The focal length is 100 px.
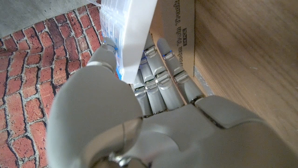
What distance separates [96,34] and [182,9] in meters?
0.633

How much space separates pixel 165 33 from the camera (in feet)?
0.641

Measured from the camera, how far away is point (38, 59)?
0.589 metres

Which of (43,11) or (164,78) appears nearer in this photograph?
(164,78)

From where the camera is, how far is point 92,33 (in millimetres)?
664

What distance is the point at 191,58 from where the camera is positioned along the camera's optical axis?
0.239m

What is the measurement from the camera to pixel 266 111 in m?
0.150

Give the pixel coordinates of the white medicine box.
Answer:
(128, 32)

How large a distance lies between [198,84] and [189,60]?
68 mm

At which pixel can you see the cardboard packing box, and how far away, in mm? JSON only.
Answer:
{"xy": [179, 28], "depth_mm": 198}

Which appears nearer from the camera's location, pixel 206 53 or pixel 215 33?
pixel 215 33

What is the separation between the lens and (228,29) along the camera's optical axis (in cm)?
15.4

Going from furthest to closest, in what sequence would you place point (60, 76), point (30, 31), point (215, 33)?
1. point (30, 31)
2. point (60, 76)
3. point (215, 33)

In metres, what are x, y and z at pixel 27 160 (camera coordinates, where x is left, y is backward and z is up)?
(0.506, -0.441, -0.288)

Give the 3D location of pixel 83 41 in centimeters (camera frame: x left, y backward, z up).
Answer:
(39.2, -64.8, 26.0)

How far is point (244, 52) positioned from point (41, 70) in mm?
808

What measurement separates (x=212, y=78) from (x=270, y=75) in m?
0.088

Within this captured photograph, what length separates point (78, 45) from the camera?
64.0 cm

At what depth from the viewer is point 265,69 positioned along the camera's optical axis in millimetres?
133
